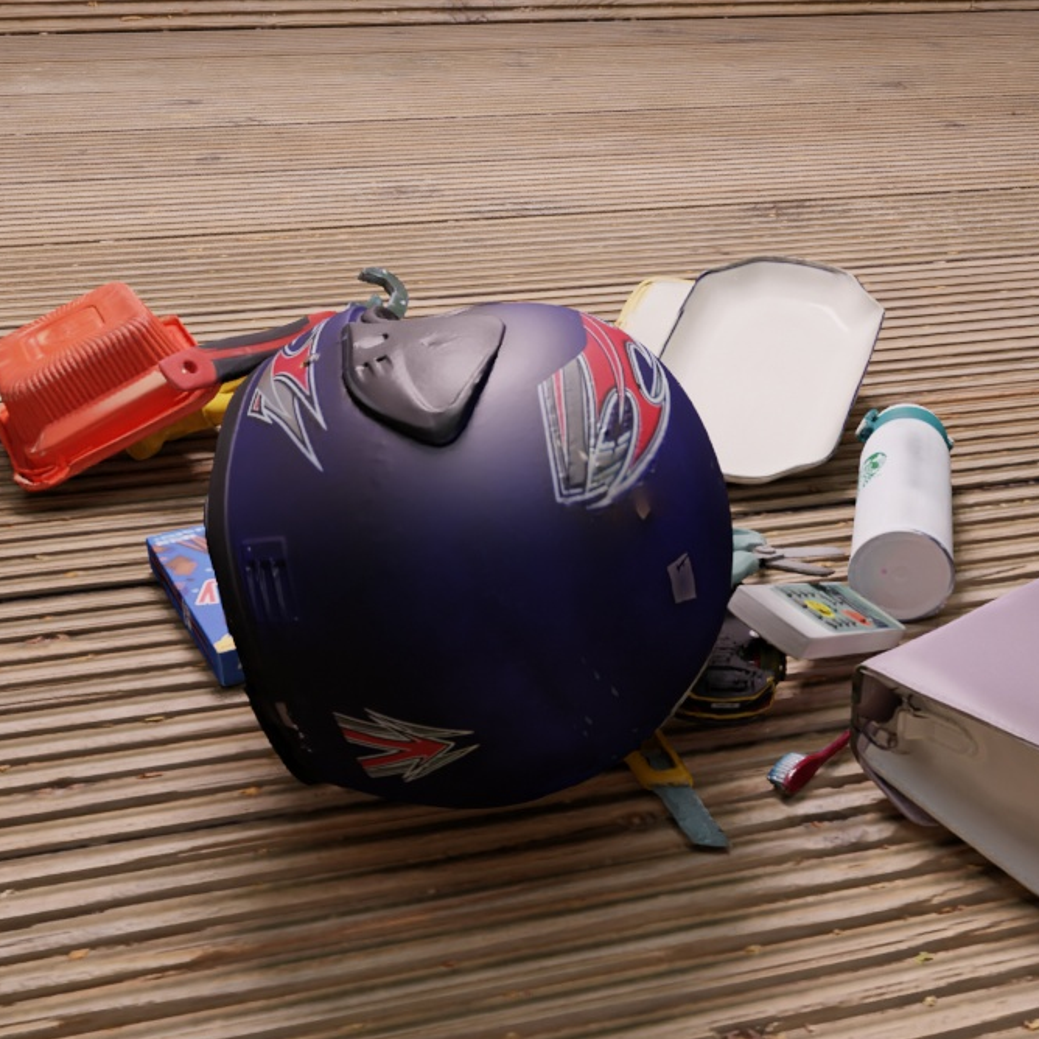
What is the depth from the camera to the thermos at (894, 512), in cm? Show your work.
Edges: (901, 403), (899, 620)
Real span parallel to the image plane ≈ 15.0 cm
Span in pixels = √((901 − 899)² + (620 − 403)²) = 217 px
Focal length ≈ 1430 px
Depth = focal length × real span / span in pixels = 1430 × 15.0 / 217 = 98.8 cm
